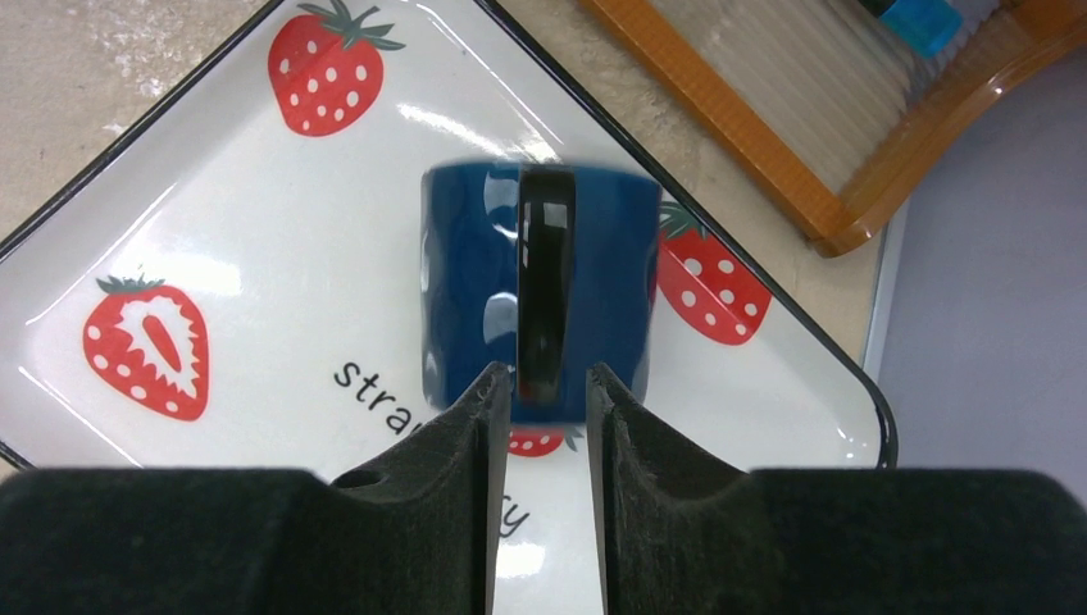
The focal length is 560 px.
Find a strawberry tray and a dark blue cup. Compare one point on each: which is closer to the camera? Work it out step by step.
Strawberry tray: pixel (209, 274), depth: about 23.2 cm
Dark blue cup: pixel (541, 246), depth: about 17.5 cm
Compare the depths: 17.5 < 23.2
Closer to the camera: dark blue cup
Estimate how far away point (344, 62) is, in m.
0.242
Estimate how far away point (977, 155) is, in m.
0.299
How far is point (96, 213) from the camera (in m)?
0.218
